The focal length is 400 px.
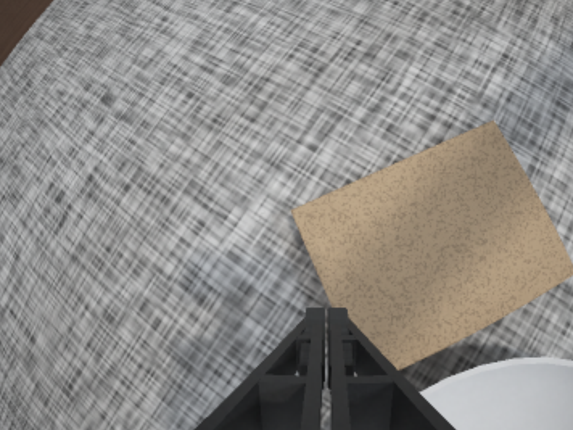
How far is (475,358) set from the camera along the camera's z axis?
20.6cm

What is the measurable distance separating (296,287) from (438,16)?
0.224m

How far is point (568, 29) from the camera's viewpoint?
243 mm

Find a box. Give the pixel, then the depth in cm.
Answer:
[435,245], 19.8 cm

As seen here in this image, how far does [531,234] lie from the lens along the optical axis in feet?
0.617

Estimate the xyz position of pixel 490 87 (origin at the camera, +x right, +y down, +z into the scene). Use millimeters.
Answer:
(139, -88, 245)

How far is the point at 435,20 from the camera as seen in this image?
0.874ft

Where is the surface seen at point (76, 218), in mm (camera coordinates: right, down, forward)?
(-162, 3, 283)

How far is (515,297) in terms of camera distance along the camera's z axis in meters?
0.182

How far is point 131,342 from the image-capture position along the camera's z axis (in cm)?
25.0

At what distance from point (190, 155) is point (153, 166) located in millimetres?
30

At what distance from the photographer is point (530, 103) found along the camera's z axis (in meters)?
0.236

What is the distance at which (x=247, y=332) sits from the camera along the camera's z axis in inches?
9.32
